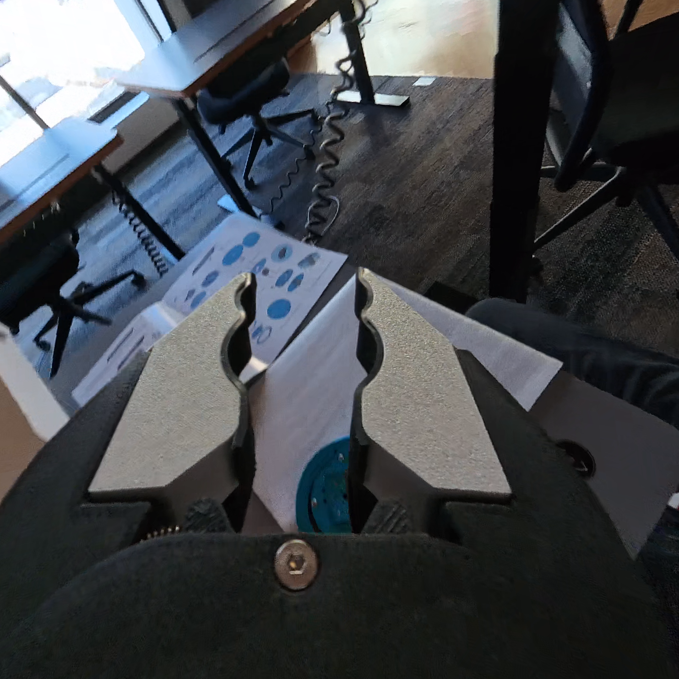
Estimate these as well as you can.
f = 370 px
Prompt: Can you tell how far the point at column 45, row 232 is from the camera? (in inches)
Response: About 43.8 inches

Prompt: How much distance separates the camera from the point at column 112, row 427? (in inches)
Response: About 2.8 inches

Prompt: Does the point at column 505, row 258 lie beyond 60 inches of the camera? Yes or no?
Response: No

Prompt: Which is farther out, the point at column 431, row 125 or the point at column 674, row 377?
Response: The point at column 431, row 125

Prompt: What is the distance between the camera and the point at column 408, row 175? (in inches)
Response: About 67.0 inches

Prompt: Could you estimate how far the point at column 268, row 154 is from the camera? (in inches)
Response: About 86.8 inches

Prompt: Next, the distance between the point at column 431, row 125 and the point at column 112, row 427. (in inches)
Response: About 84.6 inches

Prompt: Work out how far the point at column 505, row 258 is from the point at column 674, row 377. (in inches)
Response: About 19.9 inches

